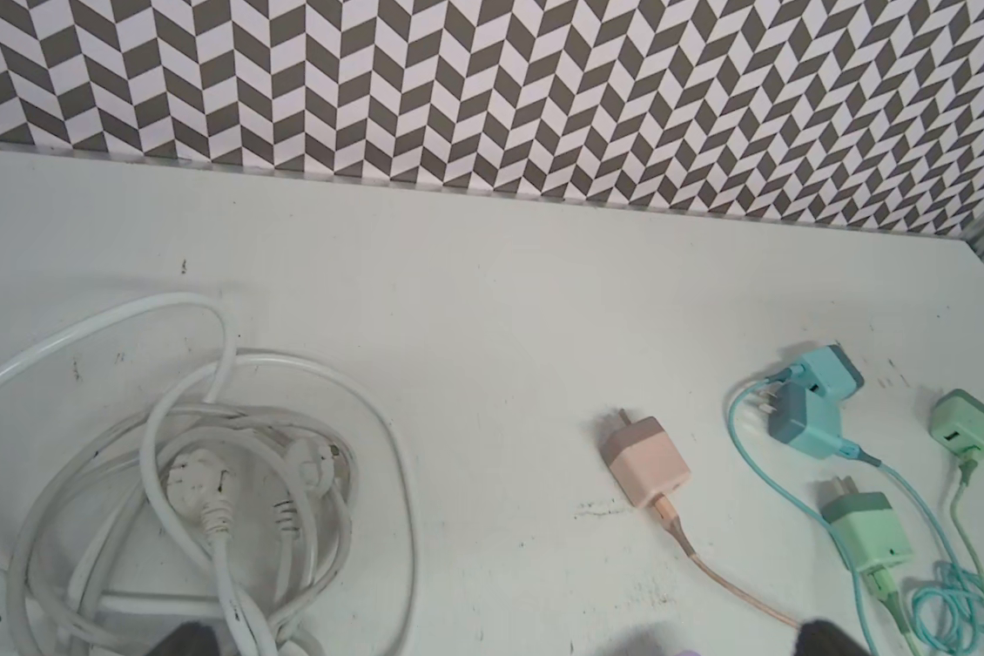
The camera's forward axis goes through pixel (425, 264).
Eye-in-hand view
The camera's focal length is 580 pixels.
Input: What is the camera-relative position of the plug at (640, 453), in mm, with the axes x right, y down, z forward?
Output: (98, 82, 393)
